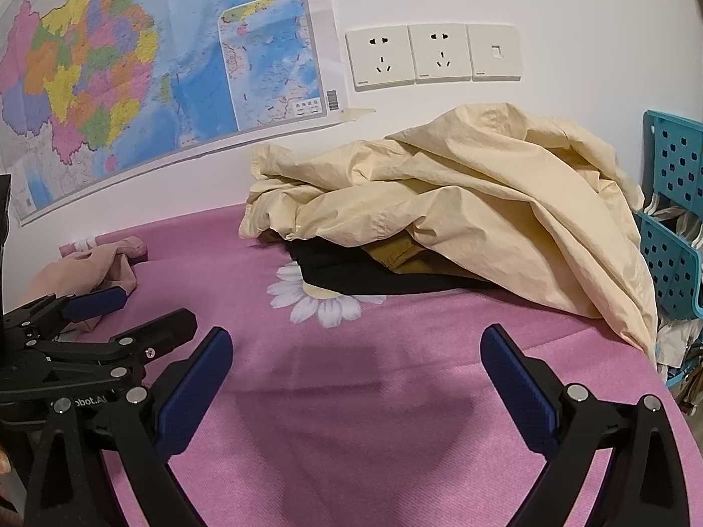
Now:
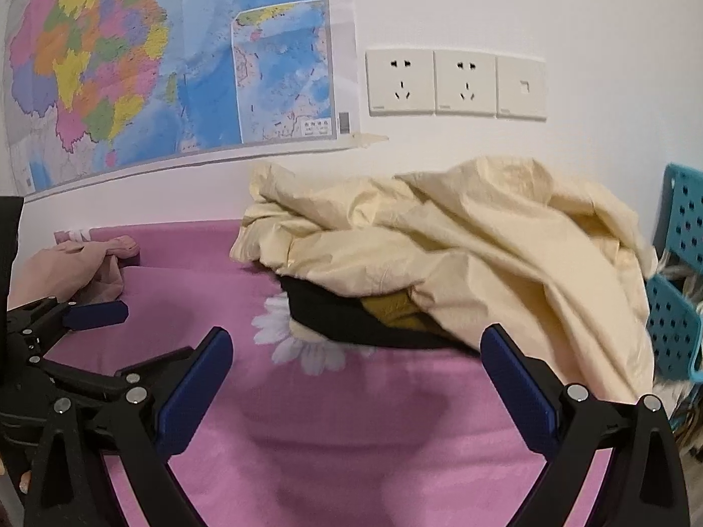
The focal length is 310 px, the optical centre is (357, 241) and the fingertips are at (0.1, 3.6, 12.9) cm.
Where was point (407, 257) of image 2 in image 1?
[405, 201]
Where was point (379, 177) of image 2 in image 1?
[371, 140]
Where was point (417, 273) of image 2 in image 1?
[416, 211]
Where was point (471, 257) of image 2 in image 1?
[463, 190]
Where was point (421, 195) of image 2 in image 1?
[411, 148]
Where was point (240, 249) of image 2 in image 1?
[249, 225]
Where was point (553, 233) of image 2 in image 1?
[533, 161]
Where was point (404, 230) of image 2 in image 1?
[400, 179]
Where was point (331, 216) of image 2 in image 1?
[332, 177]
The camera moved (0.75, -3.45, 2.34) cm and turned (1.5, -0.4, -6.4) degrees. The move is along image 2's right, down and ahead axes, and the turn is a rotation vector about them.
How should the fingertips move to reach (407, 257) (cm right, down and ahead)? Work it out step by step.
Match in image 1: (405, 201)
Lens distortion: small
Corrected for the turn = (405, 201) rotated by (-1.5, 0.4, 6.4) degrees = (411, 215)
Parallax in y = 215 - 257 = -42 px
Pixels from centre = 215 - 241 = -26 px
Depth = (focal length * move down - pixels from centre * move ahead) / parallax = (310 * (-3.45) - (-26) * 2.34) / (-42) = (-1069.5 - (-60.84)) / (-42) = -1008.66 / (-42) = 24.0 cm
Right of the camera = (x - centre x) * depth / focal length = (407 - 357) * 24.0 / 310 = 3.9 cm
Down from the camera = (y - centre y) * depth / focal length = (257 - 241) * 24.0 / 310 = 1.2 cm
From the fingertips = (right, down, depth) - fingertips = (3.9, 1.2, 24.0) - (0.1, 3.6, 12.9) = (3.8, -2.4, 11.1) cm
Is that point where the fingertips would close? no
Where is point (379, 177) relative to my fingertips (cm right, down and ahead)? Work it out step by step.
Match in image 1: (371, 140)
Lens distortion: too large to triangulate
Depth ≈ 28.8 cm
Right of the camera = (x - centre x) * depth / focal length = (379 - 357) * 28.8 / 310 = 2.0 cm
Down from the camera = (y - centre y) * depth / focal length = (177 - 241) * 28.8 / 310 = -5.9 cm
From the fingertips = (right, down, depth) - fingertips = (2.0, -5.9, 28.8) - (0.1, 3.6, 12.9) = (1.9, -9.5, 15.9) cm
Is that point where the fingertips would close? no
